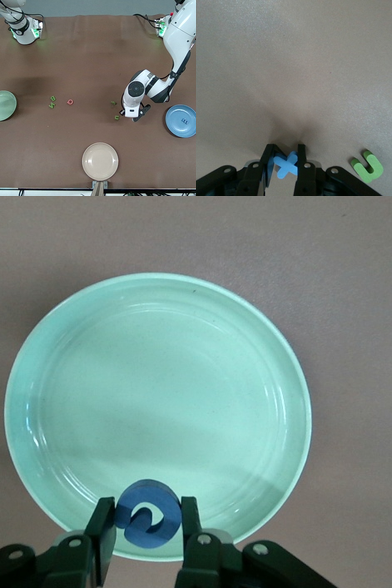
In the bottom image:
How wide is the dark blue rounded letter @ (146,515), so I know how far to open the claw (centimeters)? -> 3.1 centimeters.
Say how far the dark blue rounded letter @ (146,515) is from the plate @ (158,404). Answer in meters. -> 0.089 meters.
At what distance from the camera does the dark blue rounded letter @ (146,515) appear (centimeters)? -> 15.0 centimeters.
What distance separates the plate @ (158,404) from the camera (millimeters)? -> 224 millimeters.
